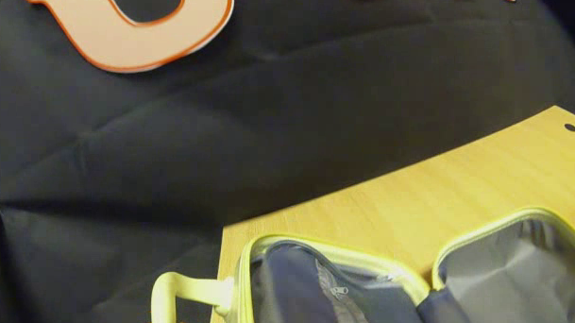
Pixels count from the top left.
depth from camera for point column 297, row 188
Report lengths in cm.
about 61.8 cm
Depth-wise, point column 76, row 287 or point column 20, row 135: which comes first?
point column 20, row 135
What is the distance between point column 397, row 76 and point column 20, row 135, measured point to point? Report lengths in cm.
about 74.1 cm
